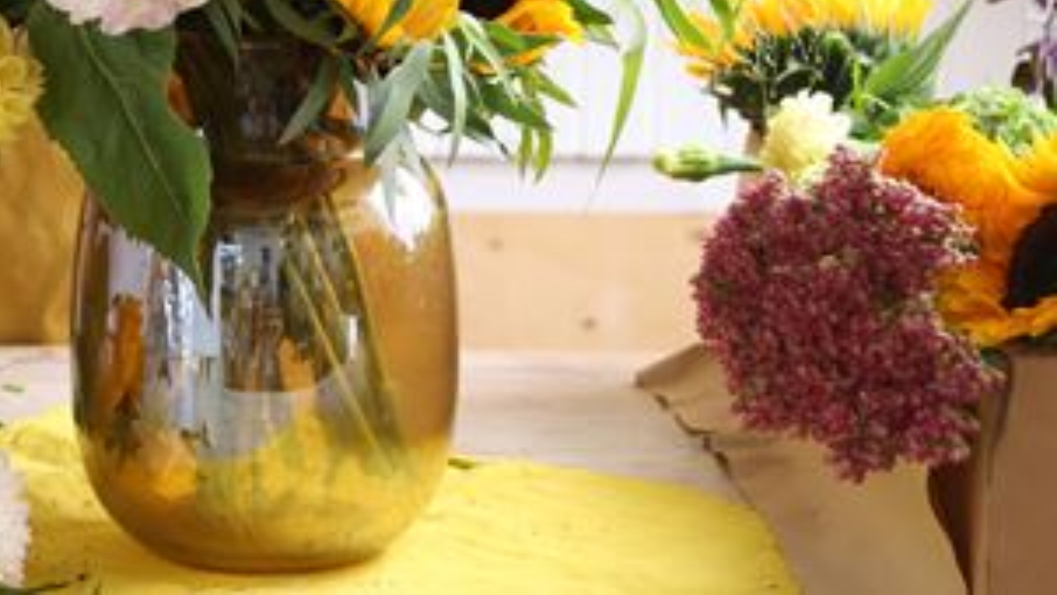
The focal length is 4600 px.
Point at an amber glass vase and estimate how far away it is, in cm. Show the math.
Location: (271, 341)
Endpoints: (243, 565), (299, 47)
Apparent span = √((299 - 243)² + (565 - 47)²) = 521 px
True span ≈ 22.4 cm
Distance from the camera = focal length · true span / apparent span = 4600 · 22.4 / 521 = 197.8 cm
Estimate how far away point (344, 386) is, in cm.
197.6
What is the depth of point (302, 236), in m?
1.97
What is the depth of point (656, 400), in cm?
231.0
